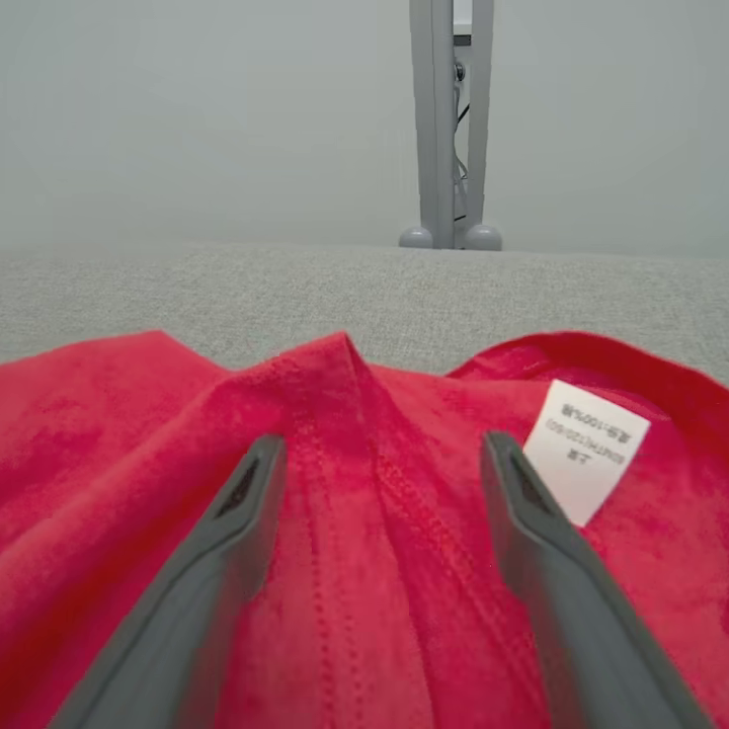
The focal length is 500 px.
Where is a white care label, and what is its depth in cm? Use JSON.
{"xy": [584, 447], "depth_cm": 12.2}
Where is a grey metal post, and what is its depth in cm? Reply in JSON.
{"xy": [450, 122], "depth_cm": 47.2}
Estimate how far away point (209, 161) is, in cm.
55.1
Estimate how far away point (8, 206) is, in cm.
66.1
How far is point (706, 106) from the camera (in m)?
0.411
